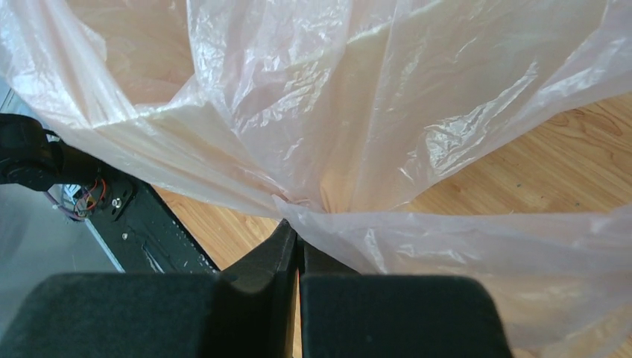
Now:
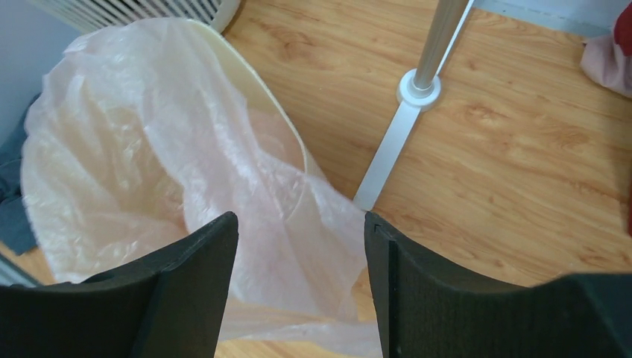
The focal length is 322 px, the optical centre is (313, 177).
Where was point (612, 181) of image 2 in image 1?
out of view
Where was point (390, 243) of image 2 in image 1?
on the gripper
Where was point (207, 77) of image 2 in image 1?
out of view
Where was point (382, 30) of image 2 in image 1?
out of view
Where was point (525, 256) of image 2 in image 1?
out of view
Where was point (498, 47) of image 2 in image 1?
out of view
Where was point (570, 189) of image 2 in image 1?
out of view
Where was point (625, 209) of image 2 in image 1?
out of view
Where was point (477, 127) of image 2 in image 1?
out of view
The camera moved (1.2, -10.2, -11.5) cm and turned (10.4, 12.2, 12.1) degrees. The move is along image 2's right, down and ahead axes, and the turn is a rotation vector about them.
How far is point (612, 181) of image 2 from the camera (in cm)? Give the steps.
Same point in image 1: out of view, so can't triangulate
Estimated depth ≈ 40.3 cm
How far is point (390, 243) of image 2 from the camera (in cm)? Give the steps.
Same point in image 1: it moves with the camera, so can't triangulate
Estimated depth ≈ 10.2 cm
